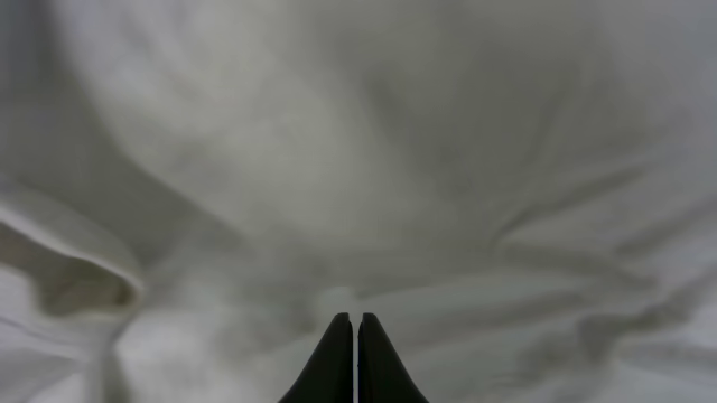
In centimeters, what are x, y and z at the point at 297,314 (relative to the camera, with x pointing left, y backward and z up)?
(1.9, -10.9, -3.4)

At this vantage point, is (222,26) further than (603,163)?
No

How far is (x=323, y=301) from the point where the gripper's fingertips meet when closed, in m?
0.018

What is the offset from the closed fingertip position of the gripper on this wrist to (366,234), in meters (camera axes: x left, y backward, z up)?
(-0.003, -0.010, 0.024)

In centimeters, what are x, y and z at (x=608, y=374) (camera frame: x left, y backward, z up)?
(-11.4, -16.5, -7.9)

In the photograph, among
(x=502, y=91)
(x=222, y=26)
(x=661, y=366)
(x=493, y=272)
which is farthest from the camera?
(x=661, y=366)

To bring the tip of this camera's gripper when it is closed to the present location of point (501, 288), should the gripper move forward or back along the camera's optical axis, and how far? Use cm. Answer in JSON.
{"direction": "forward", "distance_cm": 3.2}

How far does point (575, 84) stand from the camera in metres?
0.106

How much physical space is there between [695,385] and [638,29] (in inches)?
7.65

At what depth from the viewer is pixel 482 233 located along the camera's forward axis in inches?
4.58

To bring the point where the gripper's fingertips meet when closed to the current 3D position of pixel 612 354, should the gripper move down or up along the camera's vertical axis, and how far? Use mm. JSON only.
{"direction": "down", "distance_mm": 34}

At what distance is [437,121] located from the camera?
98 millimetres

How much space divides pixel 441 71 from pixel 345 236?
0.169 ft

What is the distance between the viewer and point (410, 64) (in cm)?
9.1

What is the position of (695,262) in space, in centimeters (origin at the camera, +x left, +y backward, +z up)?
(-14.1, -15.2, -2.5)

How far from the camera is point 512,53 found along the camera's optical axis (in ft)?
0.319

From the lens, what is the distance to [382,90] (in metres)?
0.092

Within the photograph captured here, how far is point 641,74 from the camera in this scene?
4.35 inches

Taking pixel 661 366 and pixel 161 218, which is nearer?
pixel 161 218

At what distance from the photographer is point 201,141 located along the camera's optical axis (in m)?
0.085

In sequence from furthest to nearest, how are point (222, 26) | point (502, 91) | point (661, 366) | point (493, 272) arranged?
point (661, 366), point (493, 272), point (502, 91), point (222, 26)

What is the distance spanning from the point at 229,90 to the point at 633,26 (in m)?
0.114

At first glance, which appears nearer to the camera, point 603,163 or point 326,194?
point 326,194

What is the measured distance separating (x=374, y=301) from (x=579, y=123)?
3.31 inches

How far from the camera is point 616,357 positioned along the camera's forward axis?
16.2 centimetres

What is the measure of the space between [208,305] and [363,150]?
0.061m

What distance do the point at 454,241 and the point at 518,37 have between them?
2.38 inches
